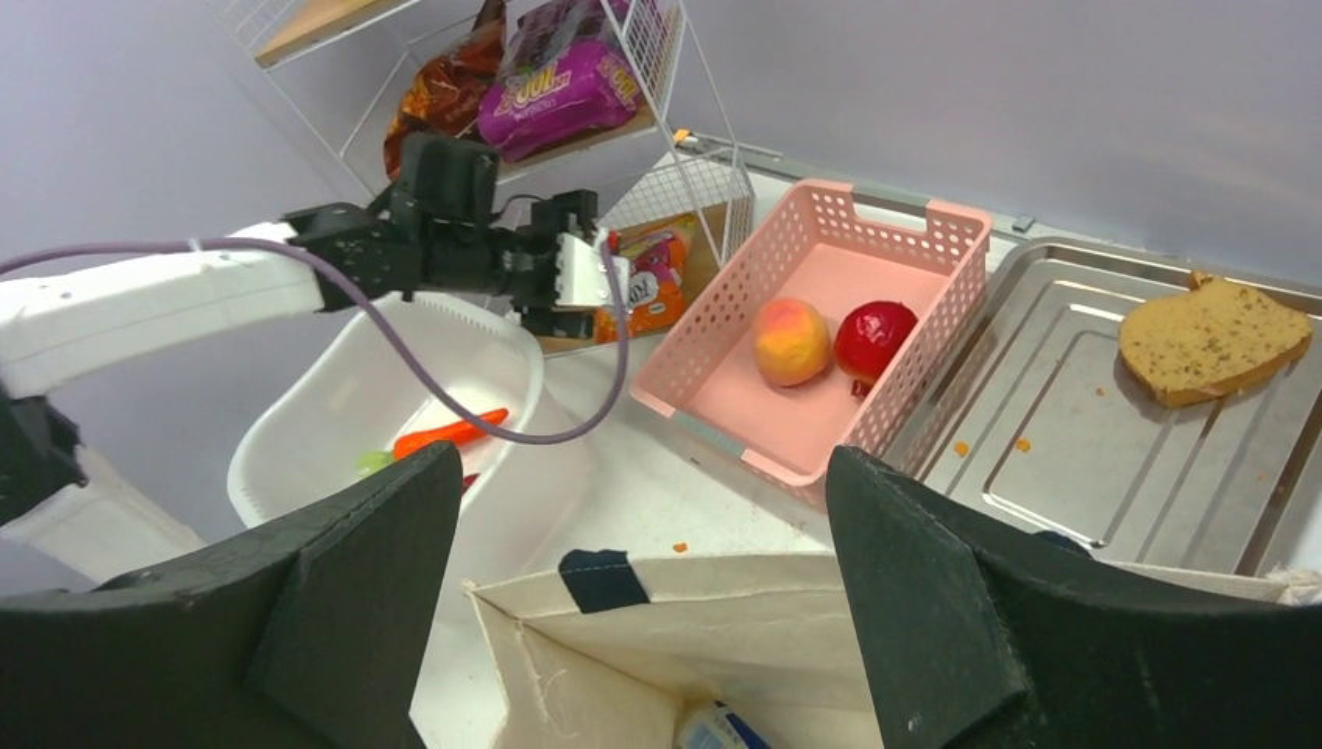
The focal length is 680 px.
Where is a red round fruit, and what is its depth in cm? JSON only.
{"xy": [878, 323], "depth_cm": 57.1}
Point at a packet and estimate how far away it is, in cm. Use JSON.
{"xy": [566, 92], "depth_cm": 53.1}
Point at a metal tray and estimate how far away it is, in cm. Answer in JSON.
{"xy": [1173, 487], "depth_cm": 47.0}
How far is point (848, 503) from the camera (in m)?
0.132
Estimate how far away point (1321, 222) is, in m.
0.479
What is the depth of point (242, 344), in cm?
75.2
